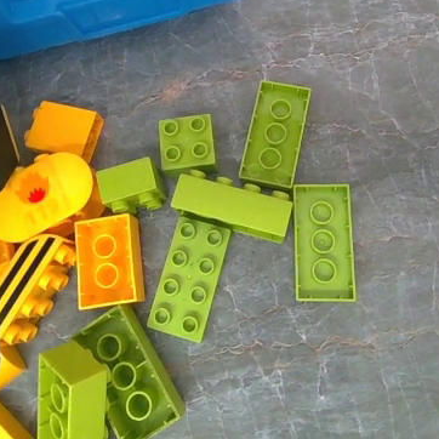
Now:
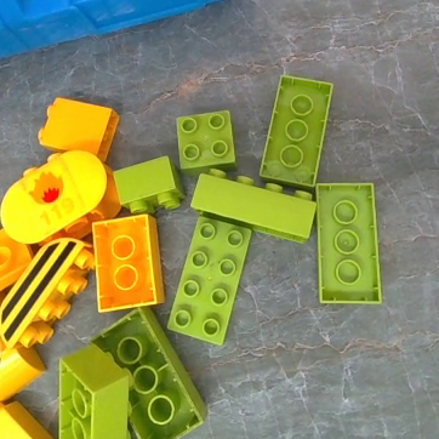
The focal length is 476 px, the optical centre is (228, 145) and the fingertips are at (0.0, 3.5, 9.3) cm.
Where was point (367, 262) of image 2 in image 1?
[343, 261]
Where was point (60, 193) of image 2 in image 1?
[45, 193]
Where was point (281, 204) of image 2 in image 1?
[259, 204]
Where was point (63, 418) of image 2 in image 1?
[42, 415]
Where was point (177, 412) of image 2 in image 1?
[155, 409]
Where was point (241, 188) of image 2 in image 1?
[221, 188]
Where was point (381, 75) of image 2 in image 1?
[358, 81]
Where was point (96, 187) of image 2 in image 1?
[81, 188]
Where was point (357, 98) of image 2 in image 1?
[334, 103]
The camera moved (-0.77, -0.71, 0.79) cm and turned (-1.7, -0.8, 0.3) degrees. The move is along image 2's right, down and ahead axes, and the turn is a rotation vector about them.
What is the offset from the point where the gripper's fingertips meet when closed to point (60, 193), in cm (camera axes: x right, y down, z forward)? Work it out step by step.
In image 1: (45, 193)
Lens distortion: small
With the camera's turn undone = (45, 193) rotated by (1.7, 0.8, -0.3) degrees = (53, 179)
Disparity in y = 179 - 193 = -14 px
Pixels from centre = 179 - 145 = 34 px
Depth = (focal length · move down - pixels from centre · move ahead) / disparity = (476 · (-0.71) - 34 · 0.79) / (-14) = (-337.96 - 26.86) / (-14) = -364.82 / (-14) = 26.1 cm
Right of the camera = (x - centre x) · depth / focal length = (60 - 228) · 26.1 / 476 = -9.2 cm
Down from the camera = (y - centre y) · depth / focal length = (193 - 145) · 26.1 / 476 = 2.6 cm
Offset = (right, down, depth) - fingertips = (-9.2, 2.6, 26.1) - (0.0, 3.5, 9.3) = (-9.2, -0.9, 16.8) cm
Between the fingers? no
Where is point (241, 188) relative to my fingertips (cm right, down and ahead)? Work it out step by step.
In image 1: (221, 188)
Lens distortion: small
With the camera's turn undone = (221, 188) rotated by (1.7, 0.8, -0.3) degrees = (228, 174)
Disparity in y = 174 - 188 = -14 px
Pixels from centre = 174 - 145 = 29 px
Depth = (focal length · move down - pixels from centre · move ahead) / disparity = (476 · (-0.71) - 29 · 0.79) / (-14) = (-337.96 - 22.91) / (-14) = -360.87 / (-14) = 25.8 cm
Right of the camera = (x - centre x) · depth / focal length = (241 - 228) · 25.8 / 476 = 0.7 cm
Down from the camera = (y - centre y) · depth / focal length = (188 - 145) · 25.8 / 476 = 2.3 cm
Offset = (right, down, depth) - fingertips = (0.7, 2.3, 25.8) - (0.0, 3.5, 9.3) = (0.7, -1.2, 16.5) cm
Between the fingers? no
